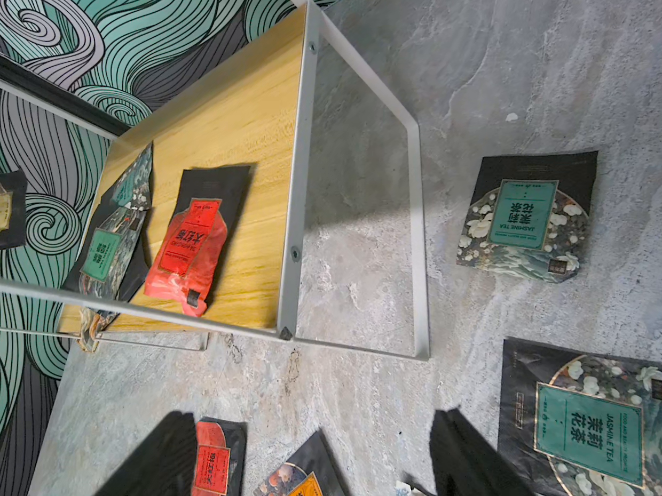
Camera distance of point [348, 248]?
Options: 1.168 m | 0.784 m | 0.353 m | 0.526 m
0.353 m
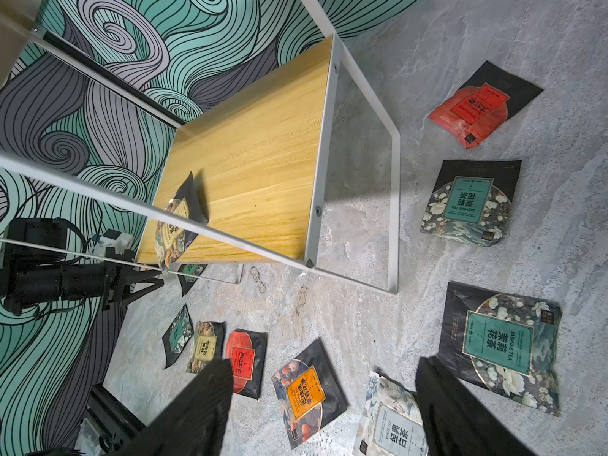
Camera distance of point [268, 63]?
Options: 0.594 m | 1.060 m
0.594 m
